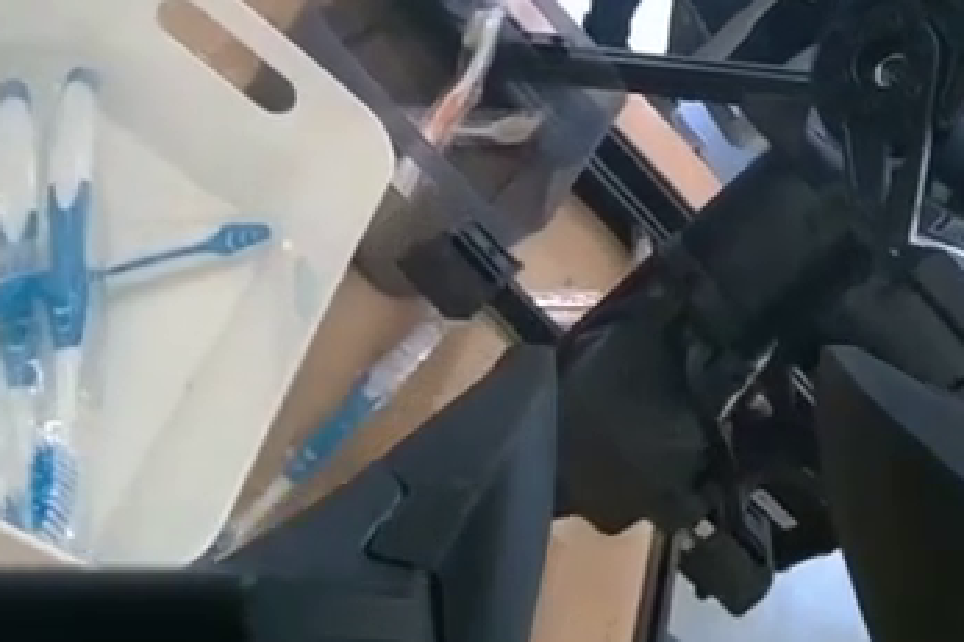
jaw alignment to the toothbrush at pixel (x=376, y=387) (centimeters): left: 11.3, then down: 14.1
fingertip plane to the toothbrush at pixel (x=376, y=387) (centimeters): 23.2
